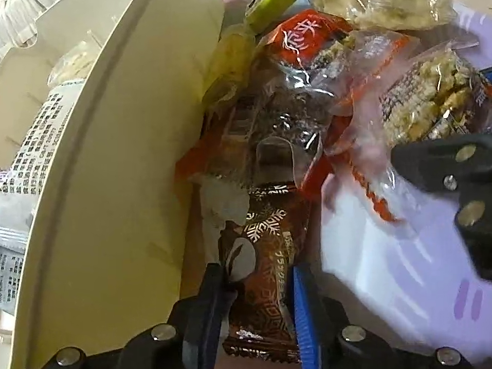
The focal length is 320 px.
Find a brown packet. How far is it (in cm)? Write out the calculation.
Position in the image: (259, 253)
Endpoints: (254, 357), (268, 185)
Size in pixels = √((268 - 254)² + (357 - 185)²) = 173 px
Physical size ≈ 7.1 cm
Depth = focal length × physical size / size in pixels = 320 × 7.1 / 173 = 13.1 cm
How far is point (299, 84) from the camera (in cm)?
14.6
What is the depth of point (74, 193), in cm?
8.5
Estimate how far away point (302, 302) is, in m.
0.095
